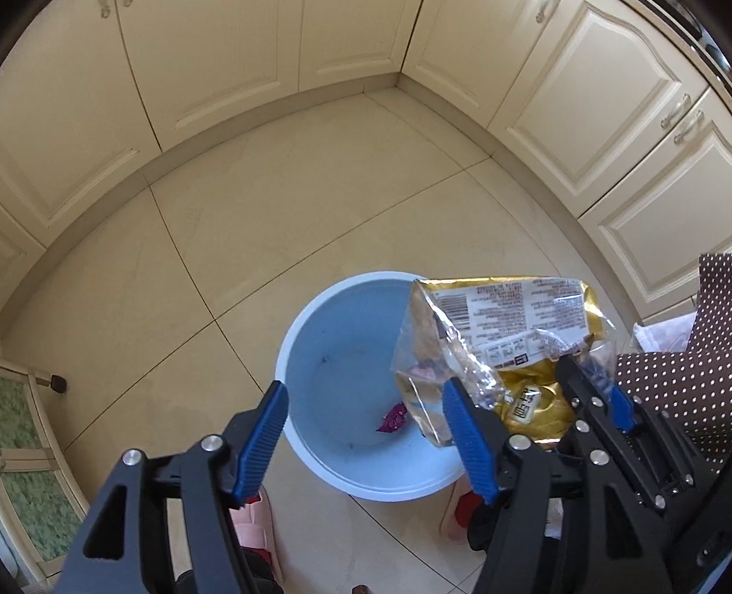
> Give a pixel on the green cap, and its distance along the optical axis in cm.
I can't find the green cap in this picture.
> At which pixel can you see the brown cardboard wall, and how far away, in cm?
I can't see the brown cardboard wall here.
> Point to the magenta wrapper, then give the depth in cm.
(394, 418), 46.3 centimetres
